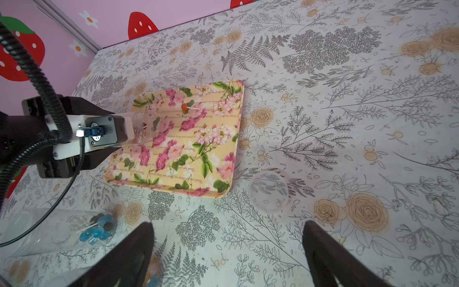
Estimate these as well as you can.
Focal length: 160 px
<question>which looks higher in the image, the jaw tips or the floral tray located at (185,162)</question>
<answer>the floral tray located at (185,162)</answer>
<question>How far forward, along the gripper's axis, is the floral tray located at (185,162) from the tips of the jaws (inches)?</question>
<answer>7.4</answer>
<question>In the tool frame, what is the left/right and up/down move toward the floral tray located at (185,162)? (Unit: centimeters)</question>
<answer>left by 7.9; down by 8.1</answer>
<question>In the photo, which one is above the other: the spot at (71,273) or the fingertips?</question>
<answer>the fingertips</answer>
